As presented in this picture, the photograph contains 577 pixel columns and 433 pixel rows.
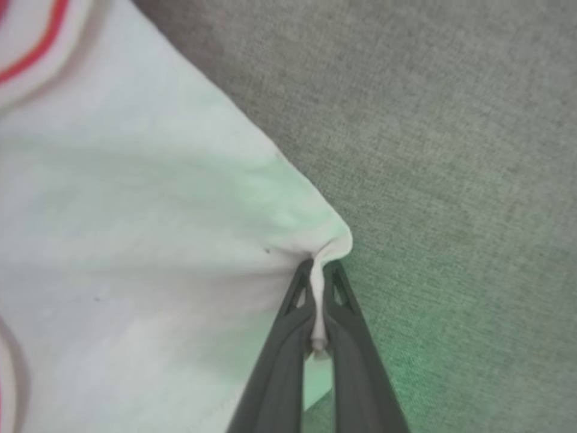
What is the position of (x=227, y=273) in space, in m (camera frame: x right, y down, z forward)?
(-0.018, 0.017, 0.088)

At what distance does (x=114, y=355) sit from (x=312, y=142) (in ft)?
0.290

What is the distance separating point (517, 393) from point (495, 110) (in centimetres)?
10.0

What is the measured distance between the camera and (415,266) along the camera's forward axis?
0.094 m

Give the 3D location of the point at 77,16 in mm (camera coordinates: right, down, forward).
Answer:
(-55, -52, 78)

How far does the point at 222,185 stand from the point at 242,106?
1.03 inches

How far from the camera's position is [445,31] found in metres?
0.087

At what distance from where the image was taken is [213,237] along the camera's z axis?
86mm

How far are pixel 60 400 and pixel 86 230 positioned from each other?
58mm

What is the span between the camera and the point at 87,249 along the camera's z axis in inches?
3.41

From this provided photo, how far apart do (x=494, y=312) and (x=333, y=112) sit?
0.086 meters

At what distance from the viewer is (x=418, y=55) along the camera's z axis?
8.8cm

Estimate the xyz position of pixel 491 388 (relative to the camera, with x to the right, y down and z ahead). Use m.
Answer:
(0.072, 0.061, 0.099)

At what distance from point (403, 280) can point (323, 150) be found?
0.050 m

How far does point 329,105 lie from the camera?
0.294 feet

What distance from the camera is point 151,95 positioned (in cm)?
8.0

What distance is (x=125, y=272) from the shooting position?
0.290 ft

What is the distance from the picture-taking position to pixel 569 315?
9.6 centimetres
